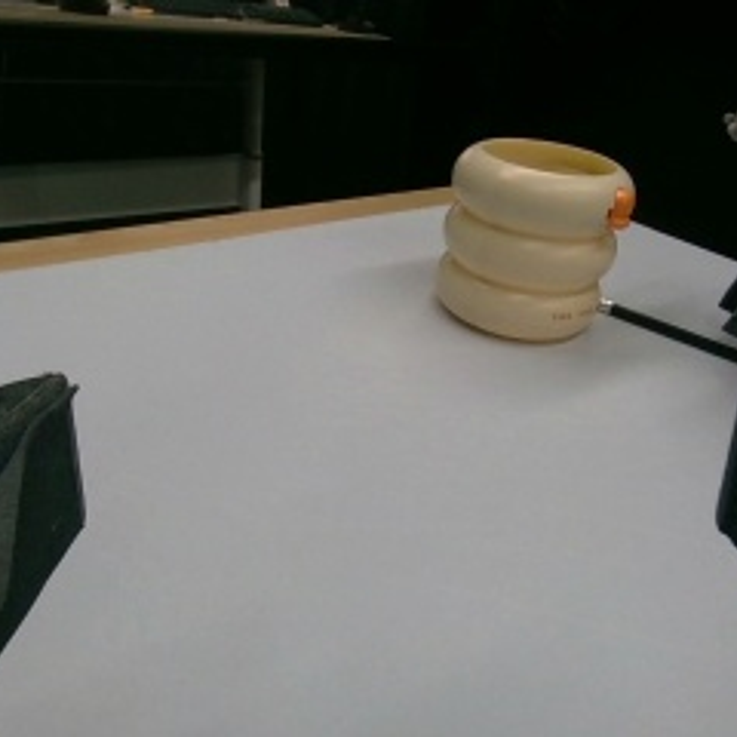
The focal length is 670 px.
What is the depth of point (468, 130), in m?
1.376
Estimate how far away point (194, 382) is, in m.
0.330
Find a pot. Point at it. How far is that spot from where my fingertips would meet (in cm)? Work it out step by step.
Where the fingertips would meet: pixel (392, 413), depth ≈ 11.4 cm
Pot: pixel (532, 237), depth ≈ 36.0 cm
Forward = object depth - fingertip depth = 36.0 - 11.4 = 24.6 cm
Right of the fingertips ≈ 9.7 cm
Down from the fingertips ≈ -7.9 cm
Distance = √(forward² + right² + down²) = √(24.6² + 9.7² + (-7.9)²) = 27.6 cm
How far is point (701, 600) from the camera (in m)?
0.241
